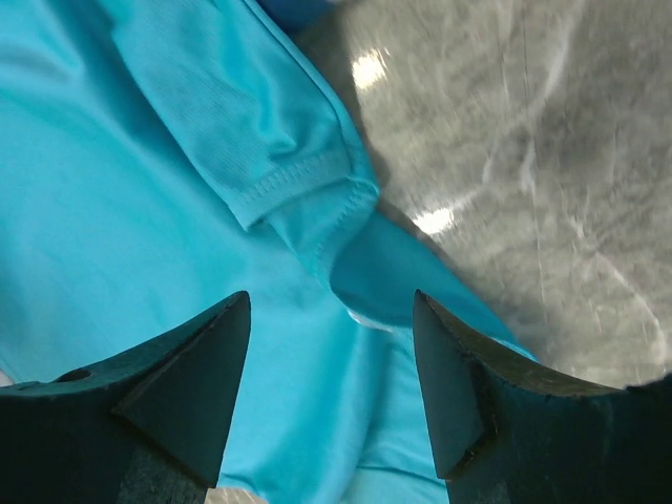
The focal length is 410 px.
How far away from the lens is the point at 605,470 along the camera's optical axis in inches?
1.71

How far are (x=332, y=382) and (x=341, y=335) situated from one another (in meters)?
0.043

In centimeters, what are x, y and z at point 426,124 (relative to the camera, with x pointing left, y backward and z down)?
(-3.5, -17.5, -5.3)

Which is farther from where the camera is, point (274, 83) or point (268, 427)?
point (268, 427)

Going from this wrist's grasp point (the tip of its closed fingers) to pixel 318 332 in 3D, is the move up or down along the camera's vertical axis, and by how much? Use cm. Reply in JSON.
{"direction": "down", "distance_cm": 3.3}

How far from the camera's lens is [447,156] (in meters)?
0.179

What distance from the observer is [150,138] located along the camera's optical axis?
0.225 m

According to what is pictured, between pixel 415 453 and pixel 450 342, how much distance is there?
22.1 cm

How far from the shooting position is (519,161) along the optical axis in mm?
169

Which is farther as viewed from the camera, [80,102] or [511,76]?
[80,102]

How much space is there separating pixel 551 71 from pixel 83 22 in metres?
0.219

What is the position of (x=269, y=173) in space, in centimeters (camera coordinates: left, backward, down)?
(3.4, -18.8, -3.5)

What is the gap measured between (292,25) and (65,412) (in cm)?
16.8

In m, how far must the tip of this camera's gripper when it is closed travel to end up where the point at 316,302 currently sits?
0.098

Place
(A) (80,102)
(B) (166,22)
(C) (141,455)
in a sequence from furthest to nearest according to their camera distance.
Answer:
(A) (80,102), (B) (166,22), (C) (141,455)

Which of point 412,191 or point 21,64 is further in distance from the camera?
point 21,64

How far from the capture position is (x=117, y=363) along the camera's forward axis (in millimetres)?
84

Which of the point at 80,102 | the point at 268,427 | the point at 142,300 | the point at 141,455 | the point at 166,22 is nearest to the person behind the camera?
the point at 141,455

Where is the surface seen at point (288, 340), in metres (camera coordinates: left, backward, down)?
(0.037, -0.273, 0.060)

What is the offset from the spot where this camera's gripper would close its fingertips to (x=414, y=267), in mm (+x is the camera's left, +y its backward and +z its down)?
(-39, -49, -10)

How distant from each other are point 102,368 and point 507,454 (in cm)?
7.6

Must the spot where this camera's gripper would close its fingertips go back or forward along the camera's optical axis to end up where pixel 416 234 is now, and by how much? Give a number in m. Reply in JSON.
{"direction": "forward", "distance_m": 0.053}

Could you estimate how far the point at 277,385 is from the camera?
0.301 m

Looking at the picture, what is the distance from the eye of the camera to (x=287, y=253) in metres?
0.235

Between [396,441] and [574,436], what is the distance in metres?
0.259

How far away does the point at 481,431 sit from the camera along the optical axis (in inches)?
2.86

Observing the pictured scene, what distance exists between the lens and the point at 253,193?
191 mm
